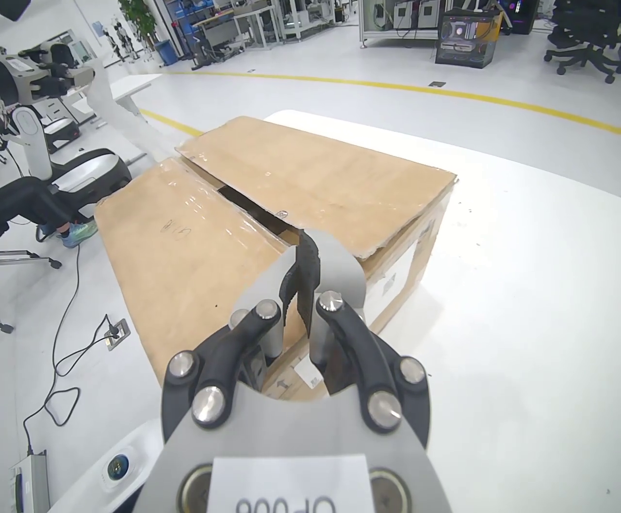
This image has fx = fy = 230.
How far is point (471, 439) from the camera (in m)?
0.196
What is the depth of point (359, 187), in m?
0.189
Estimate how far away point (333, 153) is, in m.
0.228
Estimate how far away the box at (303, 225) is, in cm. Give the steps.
Real size ≈ 27.2 cm
Endpoints: (114, 269), (450, 191)
Apparent size = √((450 - 114)² + (269 - 191)²) = 345 px
Distance = focal length × real size / apparent size = 230 × 27.2 / 345 = 18.1 cm
